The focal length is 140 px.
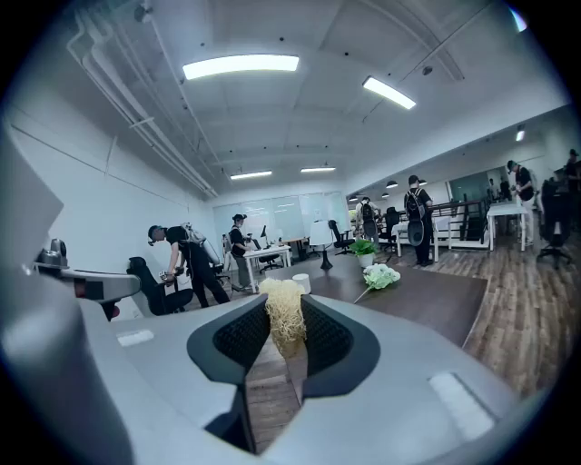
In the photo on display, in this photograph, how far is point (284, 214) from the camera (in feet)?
16.52

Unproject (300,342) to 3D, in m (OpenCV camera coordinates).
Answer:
(0.009, 0.088, 0.088)

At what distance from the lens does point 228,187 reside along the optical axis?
4795mm

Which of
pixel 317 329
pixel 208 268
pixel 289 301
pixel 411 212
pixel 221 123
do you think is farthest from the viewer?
pixel 221 123

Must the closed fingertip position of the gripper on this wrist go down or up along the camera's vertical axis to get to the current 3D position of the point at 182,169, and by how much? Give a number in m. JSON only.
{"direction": "up", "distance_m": 1.394}

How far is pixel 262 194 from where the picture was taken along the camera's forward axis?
4988 mm

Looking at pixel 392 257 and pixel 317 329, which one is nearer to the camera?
pixel 317 329

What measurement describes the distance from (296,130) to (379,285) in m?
3.99

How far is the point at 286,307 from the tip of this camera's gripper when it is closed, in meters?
0.02

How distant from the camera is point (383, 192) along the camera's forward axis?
440.2 cm

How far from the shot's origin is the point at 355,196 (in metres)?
5.26

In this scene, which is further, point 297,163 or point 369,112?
point 297,163

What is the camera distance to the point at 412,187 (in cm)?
206.2

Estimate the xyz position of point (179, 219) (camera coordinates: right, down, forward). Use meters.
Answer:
(-2.707, -0.240, 2.872)

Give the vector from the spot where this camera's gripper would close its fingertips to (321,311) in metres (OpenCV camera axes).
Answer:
(0.026, -0.005, -0.035)

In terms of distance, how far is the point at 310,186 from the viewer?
526.4 centimetres

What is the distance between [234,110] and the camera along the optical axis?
223.9 centimetres

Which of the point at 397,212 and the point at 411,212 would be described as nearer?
the point at 411,212

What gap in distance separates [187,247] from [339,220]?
514.2 centimetres

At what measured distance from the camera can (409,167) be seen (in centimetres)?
258.4

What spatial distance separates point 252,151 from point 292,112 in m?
1.73

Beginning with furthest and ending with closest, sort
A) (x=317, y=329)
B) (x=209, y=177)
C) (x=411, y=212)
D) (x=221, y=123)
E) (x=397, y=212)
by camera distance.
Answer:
(x=209, y=177), (x=397, y=212), (x=221, y=123), (x=411, y=212), (x=317, y=329)

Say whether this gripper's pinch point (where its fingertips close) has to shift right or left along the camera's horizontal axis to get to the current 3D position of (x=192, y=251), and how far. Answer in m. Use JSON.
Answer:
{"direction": "left", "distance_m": 1.202}

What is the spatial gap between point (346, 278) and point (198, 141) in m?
4.07

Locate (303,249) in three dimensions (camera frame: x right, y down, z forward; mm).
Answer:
(506, 689, 4615)

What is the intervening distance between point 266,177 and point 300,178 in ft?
4.31

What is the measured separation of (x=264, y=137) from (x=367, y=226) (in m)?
3.55
